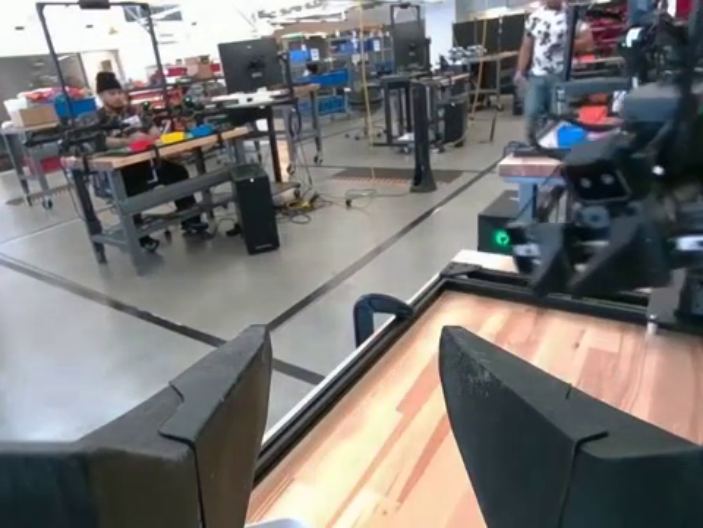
### Give the depth of the point at (x=139, y=277) relative to the camera.
1. 5.42 m
2. 8.66 m
3. 3.40 m
4. 13.83 m
3. 3.40 m

### Depth reading at the point at (x=689, y=437)?
1. 0.51 m
2. 0.96 m
3. 0.27 m
4. 0.15 m
1. 0.51 m

### distance camera the point at (x=5, y=275)
1. 3.70 m
2. 1.67 m
3. 2.49 m
1. 3.70 m

### How far is the point at (x=131, y=250) from me, looking through this camera?
1. 13.42 m
2. 6.74 m
3. 3.38 m
3. 3.38 m

### distance the point at (x=5, y=275) and the point at (x=139, y=277)
1. 0.81 m
2. 1.34 m
2. 1.34 m

### Which sits closer to the camera, the point at (x=148, y=251) or the point at (x=498, y=201), in this frame?
1. the point at (x=148, y=251)
2. the point at (x=498, y=201)
2. the point at (x=498, y=201)

### Compute the norm of the vector from the point at (x=689, y=437) to the point at (x=148, y=251).
1. 3.93 m
2. 7.28 m
1. 3.93 m

